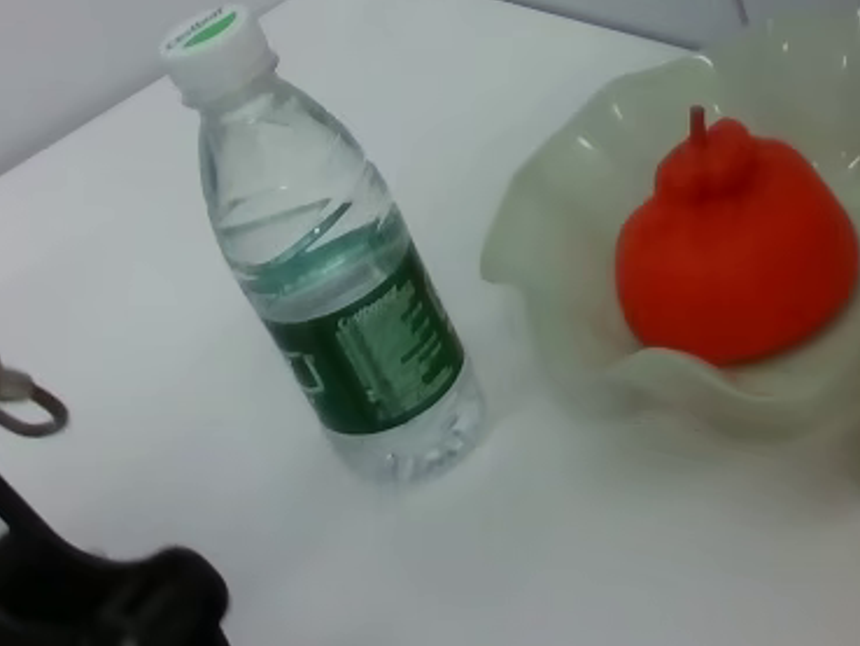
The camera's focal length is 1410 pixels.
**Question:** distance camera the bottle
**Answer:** Approximately 18.0 inches.

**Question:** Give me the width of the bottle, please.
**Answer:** I'd put it at 2.3 inches.

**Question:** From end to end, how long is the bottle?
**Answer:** It measures roughly 7.0 inches.

